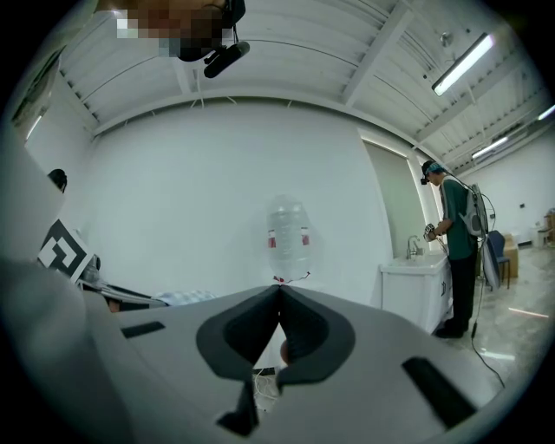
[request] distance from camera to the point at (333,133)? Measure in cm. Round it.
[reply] 132 cm
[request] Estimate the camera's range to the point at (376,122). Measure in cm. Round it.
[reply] 143 cm
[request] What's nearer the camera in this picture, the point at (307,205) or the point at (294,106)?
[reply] the point at (307,205)
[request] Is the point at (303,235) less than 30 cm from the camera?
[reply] no
